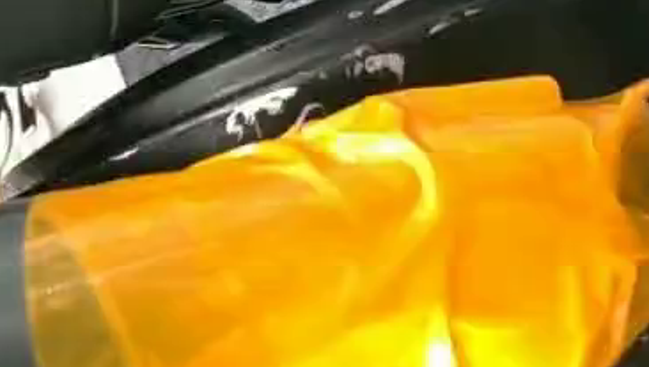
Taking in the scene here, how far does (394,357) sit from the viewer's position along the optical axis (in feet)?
0.21

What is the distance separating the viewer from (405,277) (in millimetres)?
65

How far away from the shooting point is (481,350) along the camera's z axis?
0.07 m

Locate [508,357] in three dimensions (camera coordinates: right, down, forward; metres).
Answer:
(0.017, 0.016, 0.067)

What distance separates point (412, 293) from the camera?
65mm

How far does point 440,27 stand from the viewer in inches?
3.48

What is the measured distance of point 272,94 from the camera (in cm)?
8.6

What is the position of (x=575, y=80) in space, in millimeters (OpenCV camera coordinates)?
(32, -13, 95)

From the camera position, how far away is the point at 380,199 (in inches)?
2.60

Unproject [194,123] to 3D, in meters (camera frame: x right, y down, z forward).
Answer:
(-0.015, -0.007, 0.089)

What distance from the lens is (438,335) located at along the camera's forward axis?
65mm

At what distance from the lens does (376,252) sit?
0.07 metres
